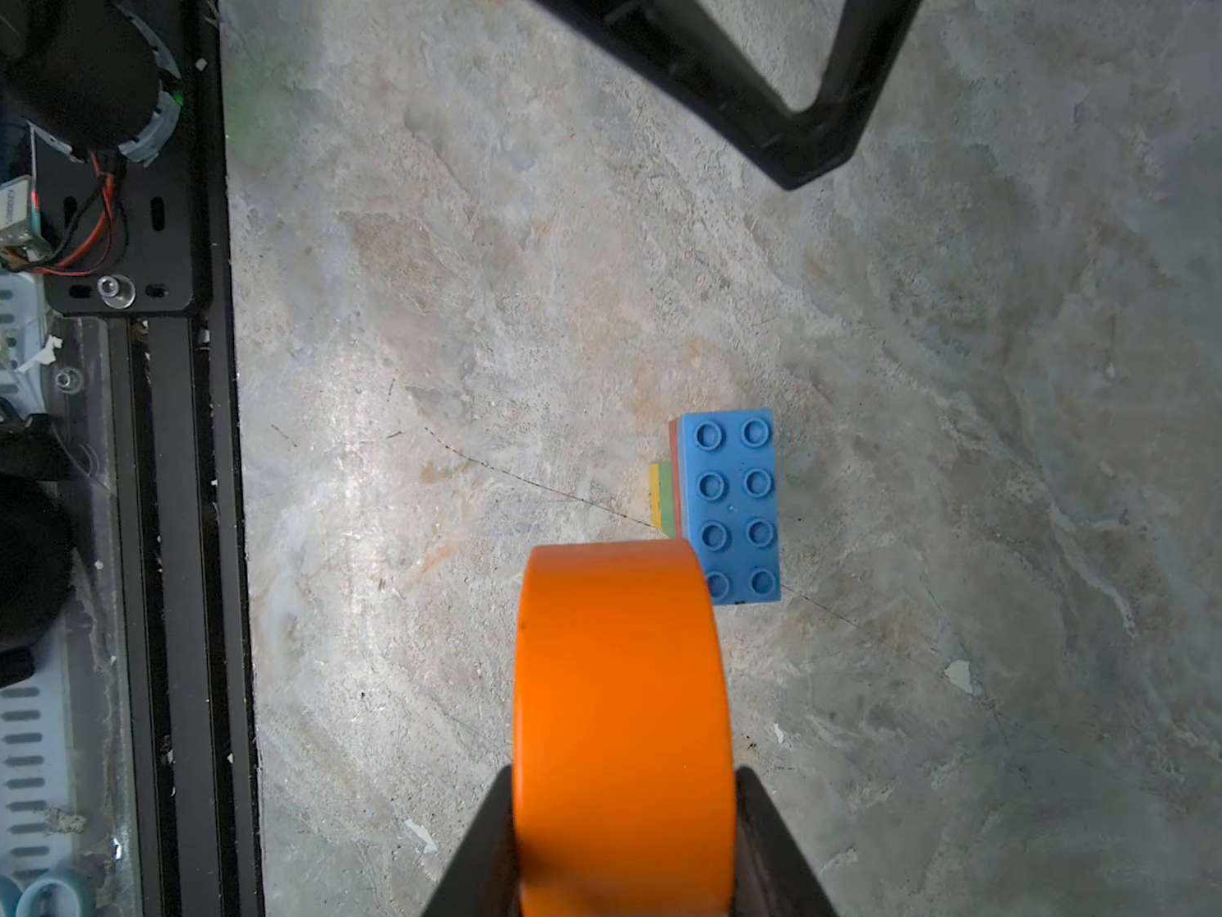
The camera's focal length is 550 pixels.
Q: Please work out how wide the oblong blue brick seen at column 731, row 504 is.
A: Around 3.5 centimetres across.
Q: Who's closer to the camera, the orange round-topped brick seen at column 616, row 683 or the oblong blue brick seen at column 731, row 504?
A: The orange round-topped brick is closest.
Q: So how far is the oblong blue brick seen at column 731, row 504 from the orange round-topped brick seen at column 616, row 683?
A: Straight line: 11.9 centimetres.
